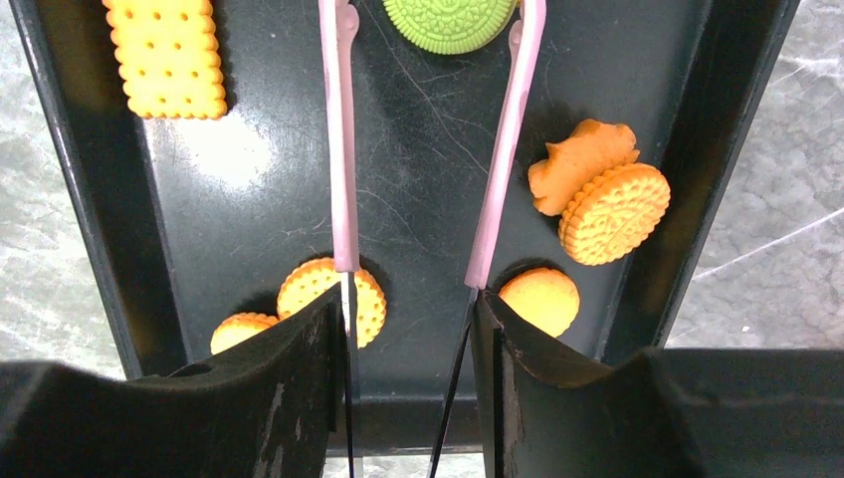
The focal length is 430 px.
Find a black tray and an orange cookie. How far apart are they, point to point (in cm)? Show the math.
Black tray: at (200, 193), depth ≈ 17.5 cm
Orange cookie: at (613, 213), depth ≈ 17.1 cm
Gap across the image ≈ 16.6 cm
Depth gap = 17.5 - 17.1 = 0.4 cm
Distance = sqrt(gap across the image^2 + depth gap^2) = sqrt(16.6^2 + 0.4^2) = 16.6 cm
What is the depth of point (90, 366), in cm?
20.9
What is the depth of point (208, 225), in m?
0.18
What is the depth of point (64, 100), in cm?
13.4
